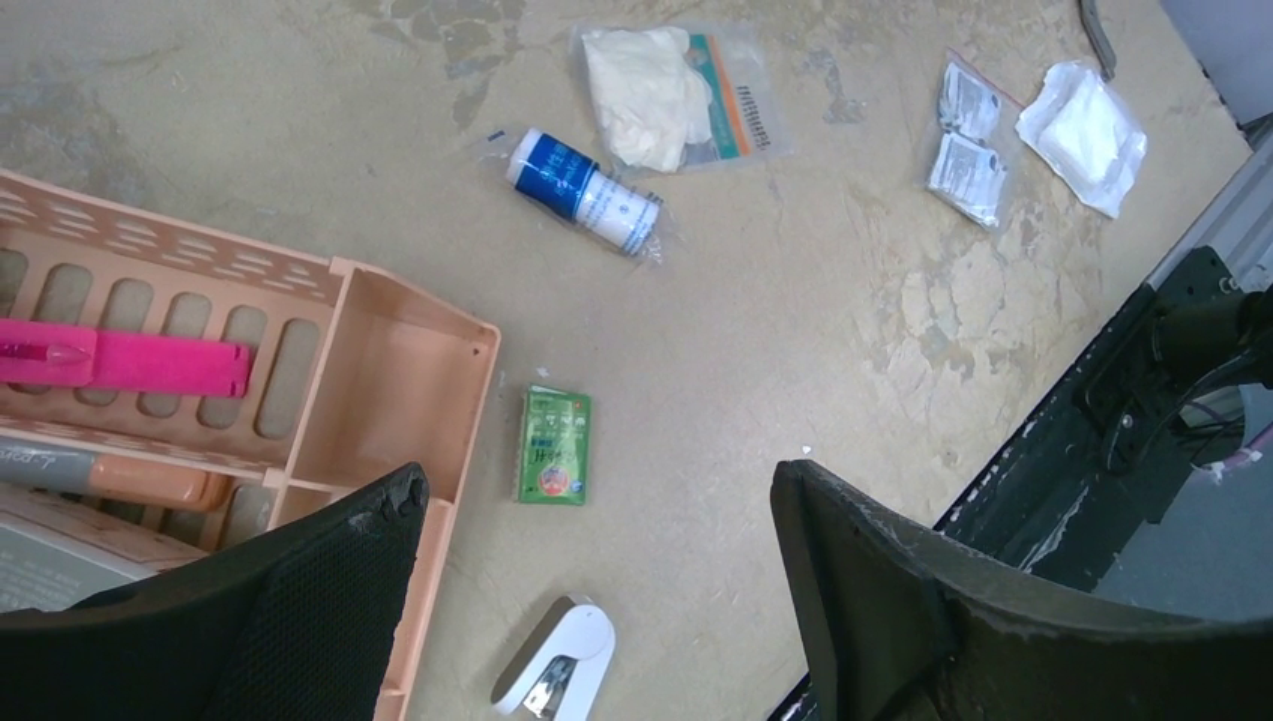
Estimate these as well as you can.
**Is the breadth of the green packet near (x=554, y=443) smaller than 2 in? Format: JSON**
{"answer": true}

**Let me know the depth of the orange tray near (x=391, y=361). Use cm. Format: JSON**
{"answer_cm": 32.1}

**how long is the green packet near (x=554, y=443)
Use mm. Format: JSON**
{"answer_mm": 56}

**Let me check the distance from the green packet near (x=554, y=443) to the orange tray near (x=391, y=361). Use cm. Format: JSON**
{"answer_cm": 9.1}

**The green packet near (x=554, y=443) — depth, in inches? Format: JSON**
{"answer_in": 12.8}

